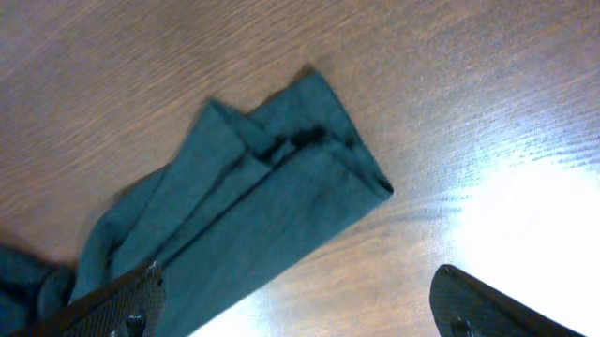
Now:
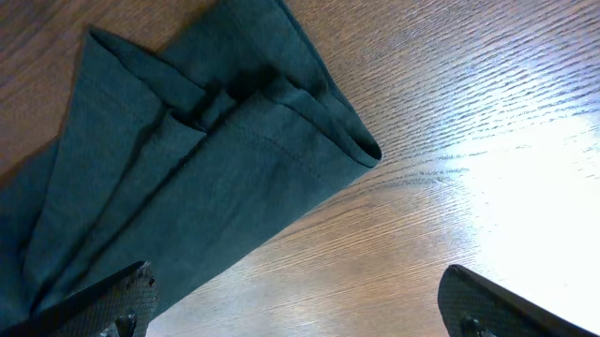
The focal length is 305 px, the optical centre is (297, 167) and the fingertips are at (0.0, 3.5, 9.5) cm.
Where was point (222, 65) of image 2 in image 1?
[289, 124]
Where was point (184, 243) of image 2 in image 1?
[239, 254]
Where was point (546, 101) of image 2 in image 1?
[533, 155]
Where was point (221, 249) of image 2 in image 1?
[267, 263]
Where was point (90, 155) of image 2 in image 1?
[186, 181]
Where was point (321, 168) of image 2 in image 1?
[349, 198]
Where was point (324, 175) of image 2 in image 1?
[352, 204]
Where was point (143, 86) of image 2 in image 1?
[235, 135]
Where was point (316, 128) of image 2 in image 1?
[348, 169]
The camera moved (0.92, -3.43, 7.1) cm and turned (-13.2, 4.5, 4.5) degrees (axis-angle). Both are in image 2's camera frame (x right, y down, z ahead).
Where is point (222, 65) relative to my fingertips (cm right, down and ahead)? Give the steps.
Match in image 1: (289, 124)
Lens distortion: small
Corrected for the turn = (289, 124) rotated by (13.2, -4.5, -4.5) degrees = (257, 50)
Parallax in x = 257 - 222 = 35 px
Pixels from centre = 257 - 297 = -40 px
Depth = (focal length * move right - pixels from centre * move ahead) / parallax = (305 * 0.92 - (-40) * 7.1) / 35 = (280.6 - (-284)) / 35 = 564.6 / 35 = 16.1 cm
Right of the camera = (x - centre x) * depth / focal length = (222 - 297) * 16.1 / 305 = -4.0 cm
Down from the camera = (y - centre y) * depth / focal length = (65 - 167) * 16.1 / 305 = -5.4 cm
From the fingertips = (right, down, depth) - fingertips = (-4.0, -5.4, 16.1) - (0.0, 3.5, 9.5) = (-4.0, -8.9, 6.6) cm
Between the fingers? no
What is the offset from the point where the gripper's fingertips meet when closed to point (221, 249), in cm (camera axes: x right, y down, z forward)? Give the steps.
Match in image 1: (267, 263)
Lens distortion: small
Corrected for the turn = (267, 263) rotated by (13.2, -4.5, -4.5) degrees = (249, 193)
Parallax in y = 193 - 249 = -56 px
Pixels from centre = 193 - 167 = 26 px
Depth = (focal length * move down - pixels from centre * move ahead) / parallax = (305 * (-3.43) - 26 * 7.1) / (-56) = (-1046.15 - 184.6) / (-56) = -1230.75 / (-56) = 22.0 cm
Right of the camera = (x - centre x) * depth / focal length = (221 - 297) * 22.0 / 305 = -5.5 cm
Down from the camera = (y - centre y) * depth / focal length = (249 - 167) * 22.0 / 305 = 5.9 cm
From the fingertips = (right, down, depth) - fingertips = (-5.5, 5.9, 22.0) - (0.0, 3.5, 9.5) = (-5.5, 2.4, 12.5) cm
Between the fingers? no
